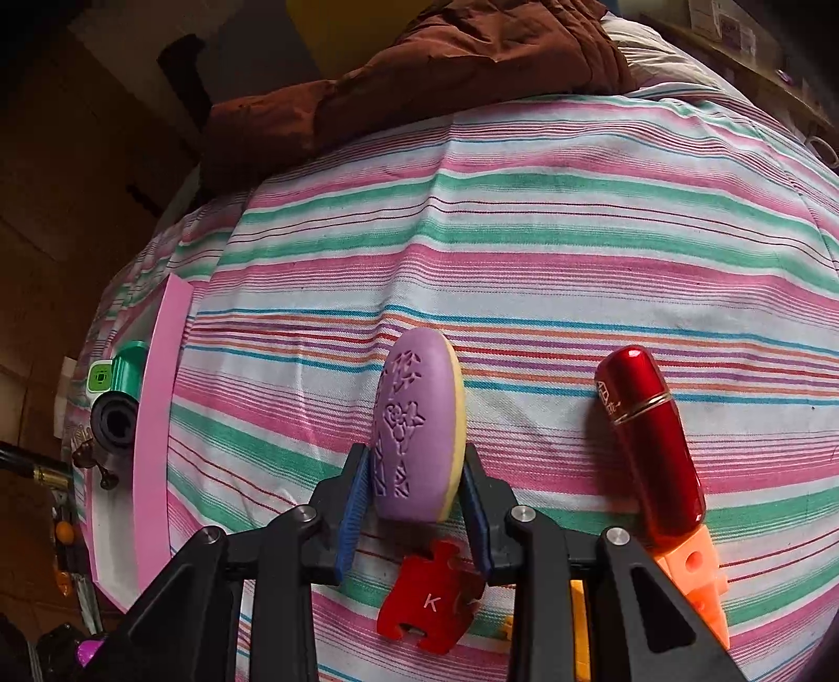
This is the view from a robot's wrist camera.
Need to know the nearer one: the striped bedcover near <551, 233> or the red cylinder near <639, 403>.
Going with the red cylinder.

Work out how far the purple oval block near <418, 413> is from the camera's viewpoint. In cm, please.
I'd estimate 10.3 centimetres.

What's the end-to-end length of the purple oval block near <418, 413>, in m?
Best guess, 0.067 metres.

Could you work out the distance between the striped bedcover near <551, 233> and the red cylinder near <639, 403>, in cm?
The distance is about 10.0 centimetres.

